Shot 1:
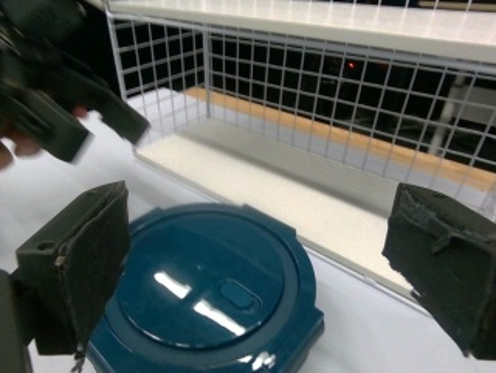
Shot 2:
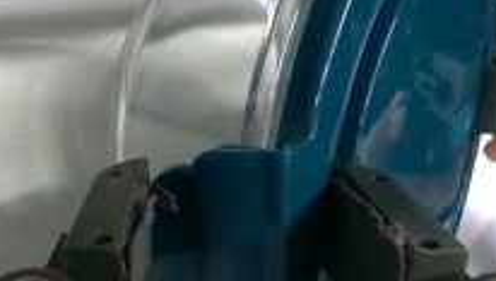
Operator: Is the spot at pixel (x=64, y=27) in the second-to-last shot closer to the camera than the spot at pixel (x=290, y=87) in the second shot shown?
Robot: No
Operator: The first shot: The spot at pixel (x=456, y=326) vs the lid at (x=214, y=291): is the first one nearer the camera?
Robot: Yes
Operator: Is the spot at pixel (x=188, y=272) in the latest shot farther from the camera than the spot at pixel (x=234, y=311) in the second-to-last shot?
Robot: No
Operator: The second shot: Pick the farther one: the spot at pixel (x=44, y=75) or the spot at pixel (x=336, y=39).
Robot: The spot at pixel (x=44, y=75)
